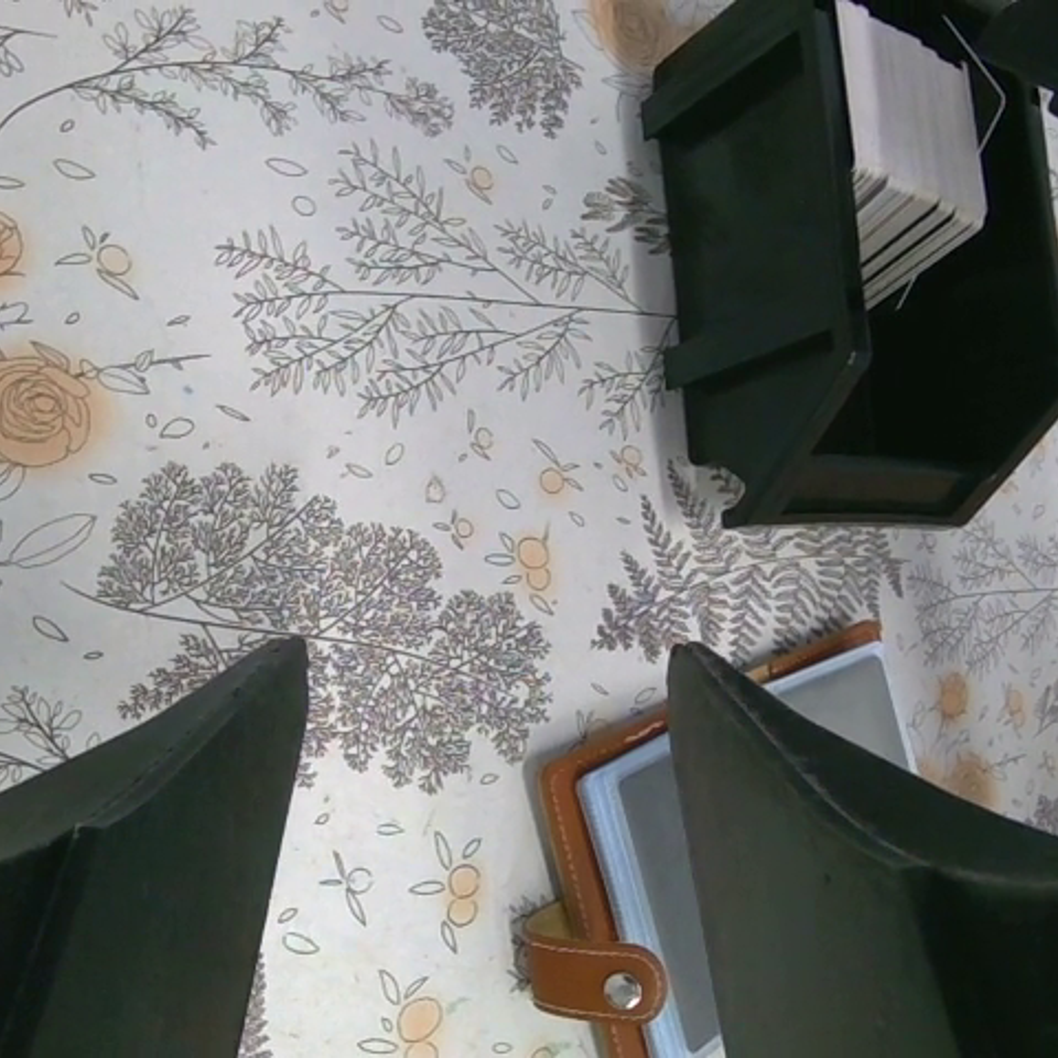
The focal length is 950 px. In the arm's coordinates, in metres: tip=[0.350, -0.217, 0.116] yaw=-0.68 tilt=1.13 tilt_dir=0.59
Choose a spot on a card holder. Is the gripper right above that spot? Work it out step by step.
Card holder: pixel (598, 975)
Spot straight below the gripper: (265, 675)
Gap right in the picture: about 0.086 m
Gap up in the picture: about -0.077 m
Picture right, in the arm's axes = (cos(yaw), sin(yaw)) = (cos(-0.68), sin(-0.68)) = (0.778, -0.629)
Picture up, in the arm's axes = (-sin(yaw), cos(yaw)) = (0.629, 0.778)
Move = gap right * picture right + gap up * picture up = 0.086 * (0.778, -0.629) + (-0.077) * (0.629, 0.778) = (0.018, -0.114) m
Goal = tip + move = (0.350, -0.217) + (0.018, -0.114) = (0.368, -0.331) m
Length of the move = sqrt(0.018^2 + (-0.114)^2) = 0.115 m
Lined up (within 0.02 m)? 0.115 >= 0.02, so no
